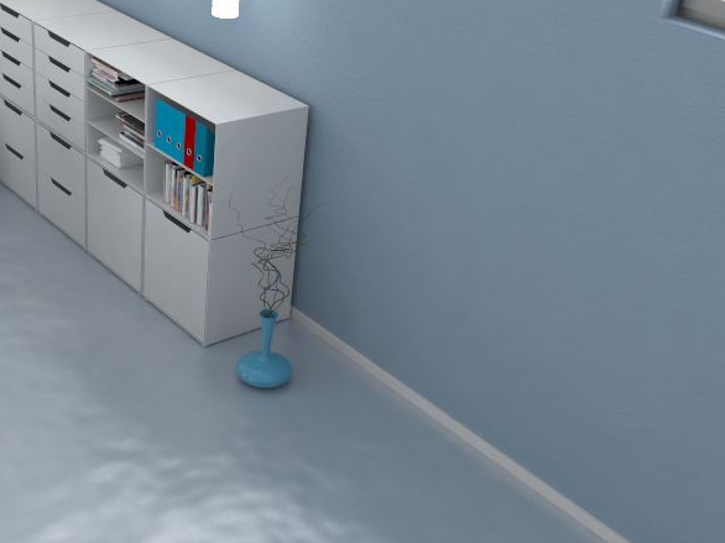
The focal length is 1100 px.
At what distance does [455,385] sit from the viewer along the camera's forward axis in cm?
483

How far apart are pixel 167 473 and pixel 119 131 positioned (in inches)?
76.6

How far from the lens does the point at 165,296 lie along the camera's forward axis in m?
5.44

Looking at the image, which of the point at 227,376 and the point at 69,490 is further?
the point at 227,376

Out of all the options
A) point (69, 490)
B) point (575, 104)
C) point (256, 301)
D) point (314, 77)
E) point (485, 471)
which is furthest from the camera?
point (256, 301)

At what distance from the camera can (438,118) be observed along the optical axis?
14.8 ft

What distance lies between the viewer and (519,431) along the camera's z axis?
181 inches

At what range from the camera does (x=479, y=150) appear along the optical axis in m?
4.38

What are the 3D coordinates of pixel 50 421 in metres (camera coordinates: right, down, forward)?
(-1.33, 0.64, 4.63)

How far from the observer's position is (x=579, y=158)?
4.03m

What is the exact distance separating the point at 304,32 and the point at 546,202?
151 centimetres

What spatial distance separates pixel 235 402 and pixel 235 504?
2.22 ft

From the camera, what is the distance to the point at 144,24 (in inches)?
237

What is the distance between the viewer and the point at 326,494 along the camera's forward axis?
4.42 m

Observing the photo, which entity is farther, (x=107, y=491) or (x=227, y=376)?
(x=227, y=376)

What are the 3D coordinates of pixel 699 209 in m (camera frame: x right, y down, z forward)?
(1.12, -0.21, 3.71)

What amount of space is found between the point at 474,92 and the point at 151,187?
5.99ft

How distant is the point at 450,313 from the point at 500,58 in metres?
1.15

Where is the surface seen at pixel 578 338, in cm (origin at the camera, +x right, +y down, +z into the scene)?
(82, 25, 425)

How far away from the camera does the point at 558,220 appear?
417 cm

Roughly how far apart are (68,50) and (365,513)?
113 inches

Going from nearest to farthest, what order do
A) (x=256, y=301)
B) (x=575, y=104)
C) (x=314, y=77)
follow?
(x=575, y=104), (x=314, y=77), (x=256, y=301)

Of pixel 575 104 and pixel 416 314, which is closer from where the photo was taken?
pixel 575 104
